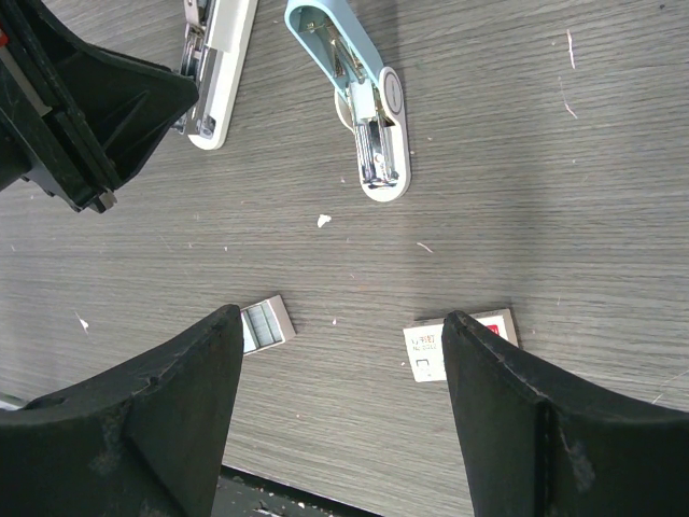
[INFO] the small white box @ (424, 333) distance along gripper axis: 4.7 centimeters.
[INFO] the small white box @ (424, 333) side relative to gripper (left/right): Right.
